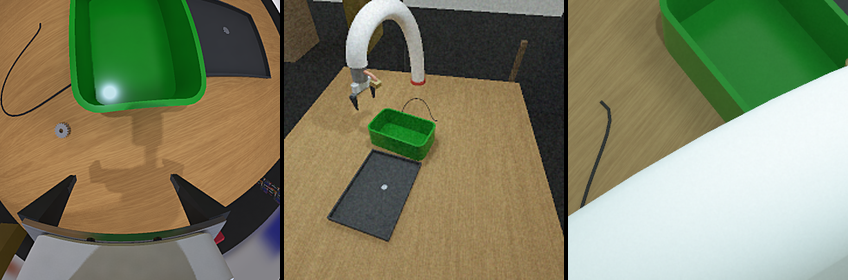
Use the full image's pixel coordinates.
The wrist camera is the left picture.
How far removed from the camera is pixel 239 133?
0.897 ft

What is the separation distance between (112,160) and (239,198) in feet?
6.757

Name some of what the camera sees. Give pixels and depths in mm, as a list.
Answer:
- gear (65,128): 201 mm
- tray (224,44): 206 mm
- bin (132,40): 187 mm

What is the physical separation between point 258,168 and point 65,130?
587mm

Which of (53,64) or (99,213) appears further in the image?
(99,213)

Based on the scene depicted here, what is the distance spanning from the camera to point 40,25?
0.140 m

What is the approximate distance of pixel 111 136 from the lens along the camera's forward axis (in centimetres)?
23.1

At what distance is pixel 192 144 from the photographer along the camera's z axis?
0.259 meters

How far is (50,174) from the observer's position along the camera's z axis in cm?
23.5

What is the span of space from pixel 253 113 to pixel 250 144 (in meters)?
0.086

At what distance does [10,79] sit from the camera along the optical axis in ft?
0.536

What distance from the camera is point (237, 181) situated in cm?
32.1

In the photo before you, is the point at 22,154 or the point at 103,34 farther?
the point at 22,154

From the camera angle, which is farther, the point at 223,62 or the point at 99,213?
the point at 99,213

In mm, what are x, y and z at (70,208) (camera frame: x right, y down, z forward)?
(-167, 174, 265)

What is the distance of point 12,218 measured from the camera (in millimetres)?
1036

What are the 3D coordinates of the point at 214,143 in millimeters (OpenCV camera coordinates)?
(171, 9, 267)

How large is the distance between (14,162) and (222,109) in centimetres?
50.8
